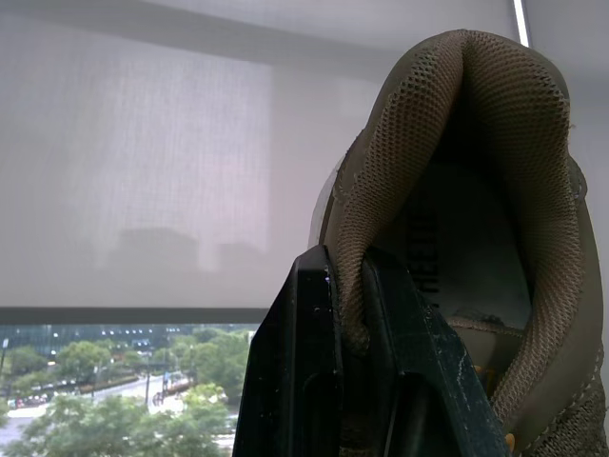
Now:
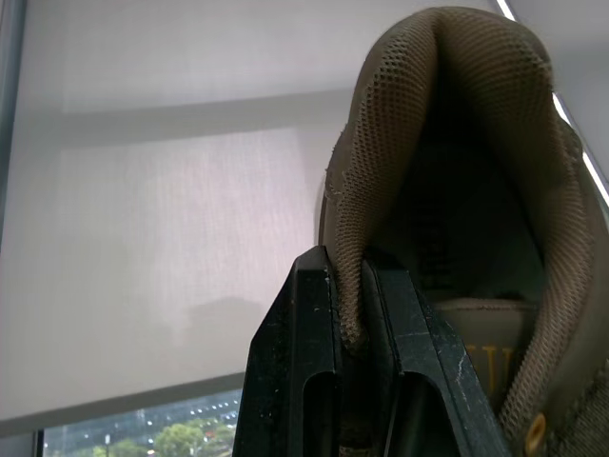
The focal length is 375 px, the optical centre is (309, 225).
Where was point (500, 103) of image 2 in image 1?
on the gripper
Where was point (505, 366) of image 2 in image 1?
on the gripper
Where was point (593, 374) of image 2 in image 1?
on the gripper
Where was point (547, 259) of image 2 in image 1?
on the gripper
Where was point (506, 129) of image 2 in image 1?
on the gripper
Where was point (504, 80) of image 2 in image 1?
on the gripper
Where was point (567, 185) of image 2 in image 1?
on the gripper
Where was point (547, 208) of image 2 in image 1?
on the gripper
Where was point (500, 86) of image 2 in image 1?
on the gripper
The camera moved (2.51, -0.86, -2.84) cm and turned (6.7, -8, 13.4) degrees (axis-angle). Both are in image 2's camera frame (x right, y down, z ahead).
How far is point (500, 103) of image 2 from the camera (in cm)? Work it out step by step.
Match in image 1: it moves with the camera, so can't triangulate
Depth ~ 7.6 cm
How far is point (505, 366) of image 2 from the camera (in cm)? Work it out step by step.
Match in image 1: it moves with the camera, so can't triangulate
Depth ~ 8.0 cm
